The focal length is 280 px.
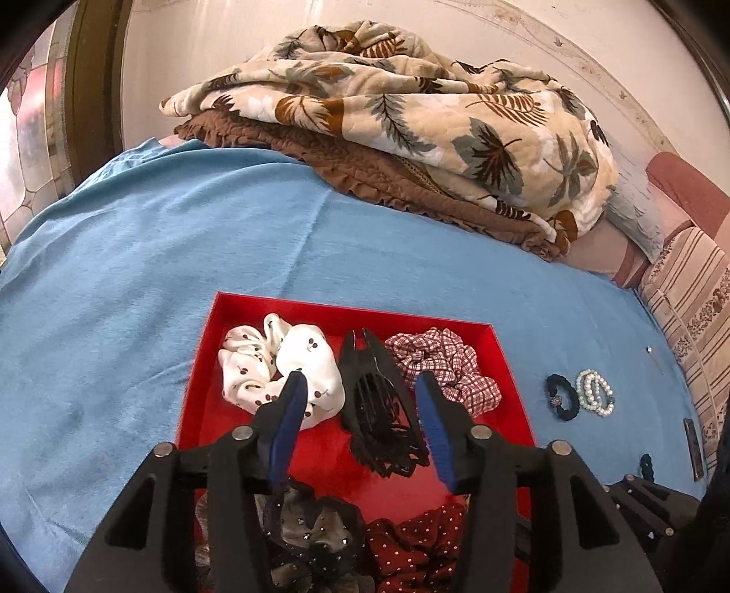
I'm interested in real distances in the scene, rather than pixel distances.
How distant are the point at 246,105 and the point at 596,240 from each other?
0.80m

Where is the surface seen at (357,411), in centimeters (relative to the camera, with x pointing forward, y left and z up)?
(16.0, 0.3, -6.3)

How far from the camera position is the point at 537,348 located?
0.29 meters

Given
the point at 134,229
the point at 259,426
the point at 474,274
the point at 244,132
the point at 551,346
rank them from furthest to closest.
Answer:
the point at 244,132 > the point at 474,274 > the point at 551,346 > the point at 134,229 > the point at 259,426

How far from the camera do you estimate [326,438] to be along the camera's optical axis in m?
0.17

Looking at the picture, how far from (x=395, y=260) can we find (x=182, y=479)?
12.19 inches

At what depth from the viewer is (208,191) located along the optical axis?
331mm

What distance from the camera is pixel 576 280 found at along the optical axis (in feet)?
1.53

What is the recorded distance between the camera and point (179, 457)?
63 millimetres

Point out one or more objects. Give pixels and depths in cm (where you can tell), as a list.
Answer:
- dusty-pink bolster (685, 192)
- smooth sky-blue sheet (192, 237): 26.8 cm
- plain off-white wall (205, 55)

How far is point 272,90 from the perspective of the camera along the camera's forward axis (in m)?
0.36

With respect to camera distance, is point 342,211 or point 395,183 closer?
point 342,211

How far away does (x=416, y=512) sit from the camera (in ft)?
0.48

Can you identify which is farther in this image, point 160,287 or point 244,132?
point 244,132

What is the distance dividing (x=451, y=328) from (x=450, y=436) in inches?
6.60

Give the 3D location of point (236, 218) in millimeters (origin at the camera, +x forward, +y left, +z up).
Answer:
(312, 158, 109)

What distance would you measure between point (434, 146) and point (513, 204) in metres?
0.18

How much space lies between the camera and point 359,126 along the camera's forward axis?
0.35 m
